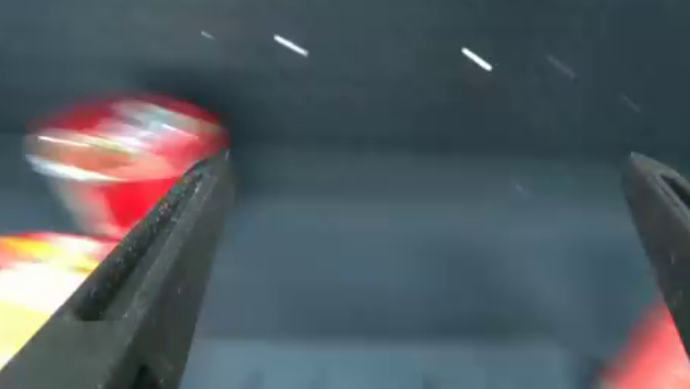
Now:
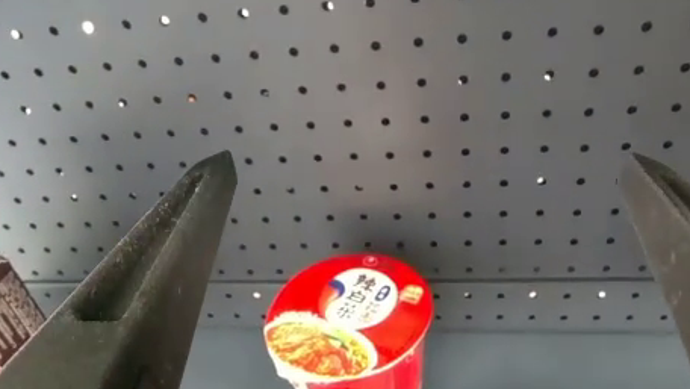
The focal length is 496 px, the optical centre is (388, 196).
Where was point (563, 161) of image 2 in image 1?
[344, 29]
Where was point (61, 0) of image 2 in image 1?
out of view
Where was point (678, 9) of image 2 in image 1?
out of view
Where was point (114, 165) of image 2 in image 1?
out of view
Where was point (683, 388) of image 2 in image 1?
[429, 232]
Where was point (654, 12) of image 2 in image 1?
out of view
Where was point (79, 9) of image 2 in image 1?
out of view
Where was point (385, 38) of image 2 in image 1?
out of view
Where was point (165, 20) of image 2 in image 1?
out of view
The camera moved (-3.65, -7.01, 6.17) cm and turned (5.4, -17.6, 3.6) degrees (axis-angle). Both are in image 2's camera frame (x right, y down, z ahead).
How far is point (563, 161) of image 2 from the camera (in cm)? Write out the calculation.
Same point in image 1: (344, 29)
Lens distortion: small
Without the rotation = (344, 29) rotated by (-5.4, 17.6, -3.6) degrees = (488, 76)
Shift in y = 76 - 161 = -85 px
Pixels from centre = 76 - 196 = -120 px
Depth = (focal length * move down - pixels from centre * move ahead) / shift = (496 * (-7.01) - (-120) * 6.17) / (-85) = (-3476.96 - (-740.4)) / (-85) = -2736.56 / (-85) = 32.2 cm
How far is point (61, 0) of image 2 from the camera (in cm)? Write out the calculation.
Same point in image 1: out of view, so can't triangulate
Depth: about 29.1 cm
